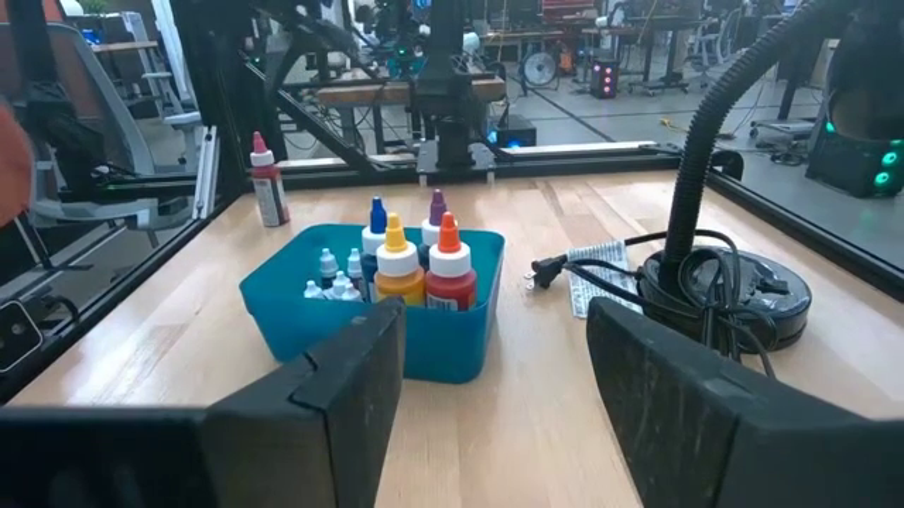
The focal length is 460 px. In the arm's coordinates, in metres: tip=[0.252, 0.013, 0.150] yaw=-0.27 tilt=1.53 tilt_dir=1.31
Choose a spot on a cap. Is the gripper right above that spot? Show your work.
Cap: at (397, 253)
Spot straight below the gripper: below the picture
Error right in the picture ≈ -0.051 m
Error up in the picture ≈ 0.179 m
Picture right, in the arm's axes = (cos(yaw), sin(yaw)) = (cos(-0.27), sin(-0.27)) = (0.964, -0.267)
Picture up, in the arm's axes = (-sin(yaw), cos(yaw)) = (0.267, 0.964)
Move = error right × picture right + error up × picture up = -0.051 × (0.964, -0.267) + 0.179 × (0.267, 0.964) = (-0.001, 0.186) m
New position = tip + move = (0.252, 0.013) + (-0.001, 0.186) = (0.251, 0.199) m
Length of the move = √((-0.001)² + 0.186²) = 0.186 m
Lined up (within 0.02 m)? 0.186 ≥ 0.02, so no
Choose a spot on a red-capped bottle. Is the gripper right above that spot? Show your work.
Red-capped bottle: at (449, 281)
Spot straight below the gripper: below the picture
Error right in the picture ≈ -0.018 m
Error up in the picture ≈ 0.174 m
Picture right, in the arm's axes = (cos(yaw), sin(yaw)) = (cos(-0.27), sin(-0.27)) = (0.964, -0.267)
Picture up, in the arm's axes = (-sin(yaw), cos(yaw)) = (0.267, 0.964)
Move = error right × picture right + error up × picture up = -0.018 × (0.964, -0.267) + 0.174 × (0.267, 0.964) = (0.029, 0.173) m
New position = tip + move = (0.252, 0.013) + (0.029, 0.173) = (0.281, 0.186) m
Length of the move = √(0.029² + 0.173²) = 0.175 m
Lined up (within 0.02 m)? 0.175 ≥ 0.02, so no
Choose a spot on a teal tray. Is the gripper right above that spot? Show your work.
Teal tray: at (447, 336)
Spot straight below the gripper: below the picture
Error right in the picture ≈ -0.022 m
Error up in the picture ≈ 0.163 m
Picture right, in the arm's axes = (cos(yaw), sin(yaw)) = (cos(-0.27), sin(-0.27)) = (0.964, -0.267)
Picture up, in the arm's axes = (-sin(yaw), cos(yaw)) = (0.267, 0.964)
Move = error right × picture right + error up × picture up = -0.022 × (0.964, -0.267) + 0.163 × (0.267, 0.964) = (0.022, 0.163) m
New position = tip + move = (0.252, 0.013) + (0.022, 0.163) = (0.274, 0.176) m
Length of the move = √(0.022² + 0.163²) = 0.164 m
Lined up (within 0.02 m)? 0.164 ≥ 0.02, so no
